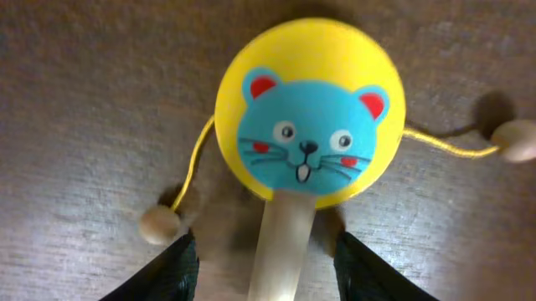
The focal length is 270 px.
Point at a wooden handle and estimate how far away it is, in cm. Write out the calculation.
Pixel: (289, 211)
Edge pixels: (258, 244), (306, 253)
Apparent size = √((306 - 258)² + (253 - 244)²) = 49 px
True size ≈ 1.5 cm
Distance from the camera = focal length × true size / apparent size = 270 × 1.5 / 49 = 8.3 cm
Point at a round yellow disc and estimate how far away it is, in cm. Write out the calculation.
Pixel: (311, 103)
Edge pixels: (217, 96), (403, 126)
Apparent size = √((403 - 217)² + (126 - 96)²) = 188 px
True size ≈ 5.0 cm
Distance from the camera = focal length × true size / apparent size = 270 × 5.0 / 188 = 7.2 cm
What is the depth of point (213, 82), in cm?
7.9
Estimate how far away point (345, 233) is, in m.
0.09
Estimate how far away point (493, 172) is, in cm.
8.8
